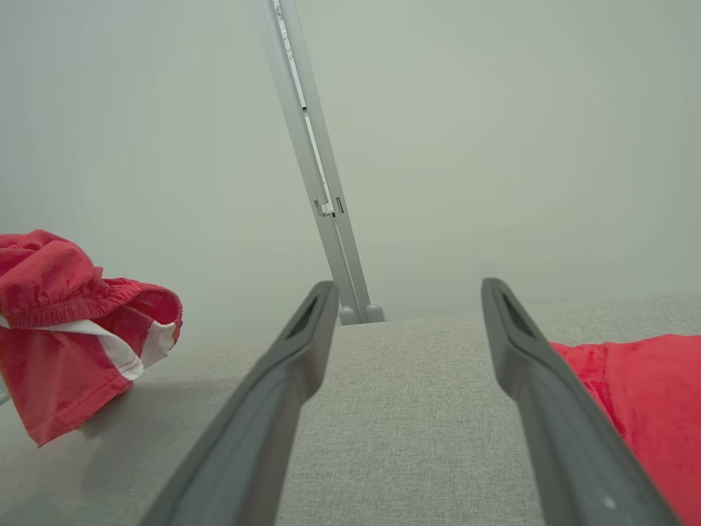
measured depth of point (x=212, y=392) - 446 millimeters
depth reading for point (x=600, y=207) - 667 millimeters
measured depth of point (x=634, y=356) - 271 millimeters
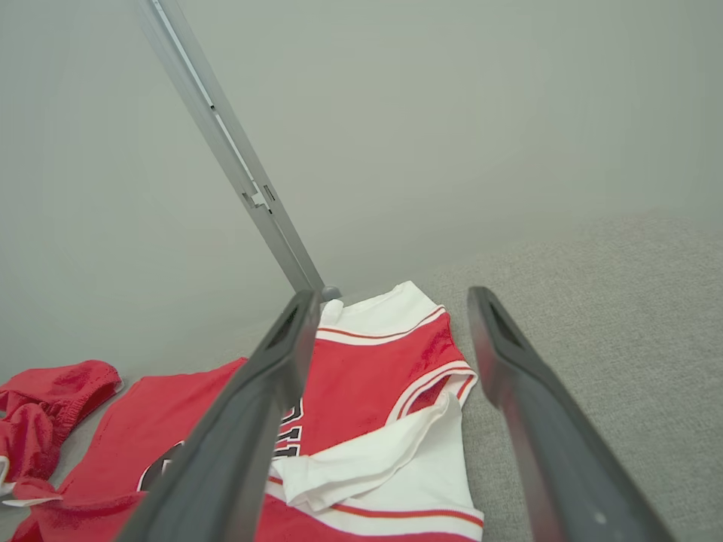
measured depth of point (x=78, y=104) - 736 millimeters
depth reading for point (x=175, y=364) - 537 millimeters
measured depth of point (x=271, y=187) - 788 millimeters
